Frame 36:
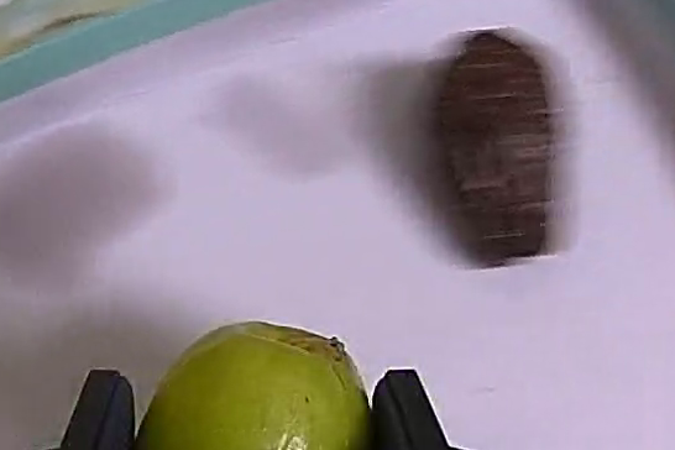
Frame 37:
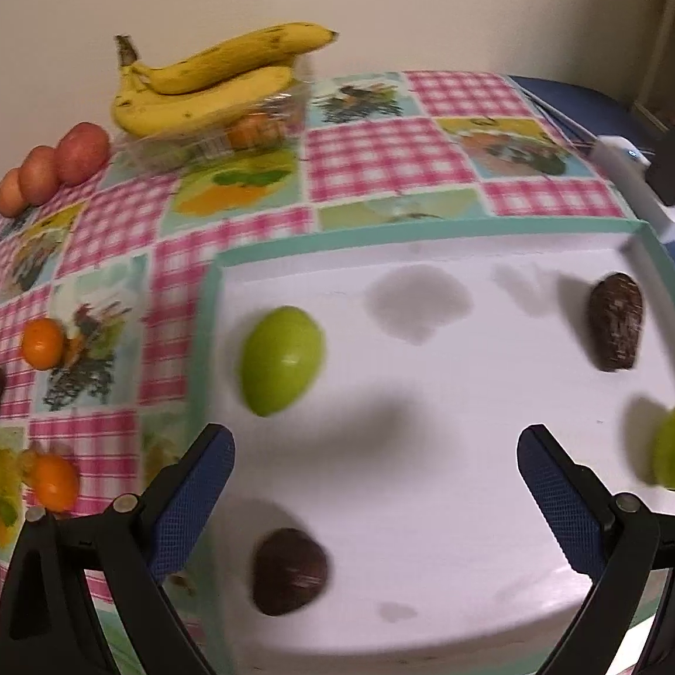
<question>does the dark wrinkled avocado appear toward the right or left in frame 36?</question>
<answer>right</answer>
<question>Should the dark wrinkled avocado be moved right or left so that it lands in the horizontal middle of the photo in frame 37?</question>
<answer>left</answer>
